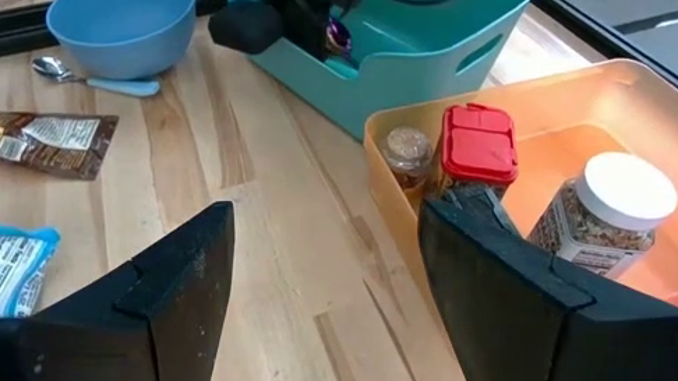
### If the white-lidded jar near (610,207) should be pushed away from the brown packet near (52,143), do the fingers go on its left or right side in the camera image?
left

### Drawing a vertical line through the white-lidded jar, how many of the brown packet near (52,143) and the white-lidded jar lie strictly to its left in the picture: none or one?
one

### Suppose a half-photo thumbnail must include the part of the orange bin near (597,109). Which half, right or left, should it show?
right

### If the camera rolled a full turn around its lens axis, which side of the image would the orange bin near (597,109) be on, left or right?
right

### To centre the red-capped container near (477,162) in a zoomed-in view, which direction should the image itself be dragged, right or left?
left

